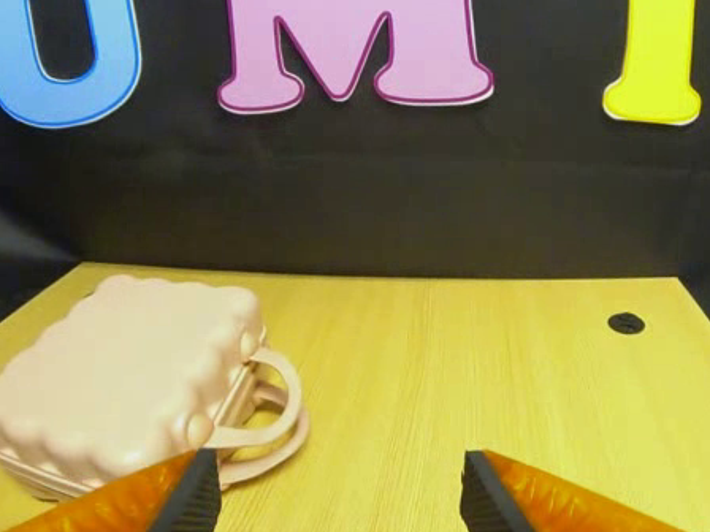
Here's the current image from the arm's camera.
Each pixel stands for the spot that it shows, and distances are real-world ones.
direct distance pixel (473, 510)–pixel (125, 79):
707 mm.
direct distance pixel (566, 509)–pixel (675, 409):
519 mm.
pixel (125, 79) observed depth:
615 mm.
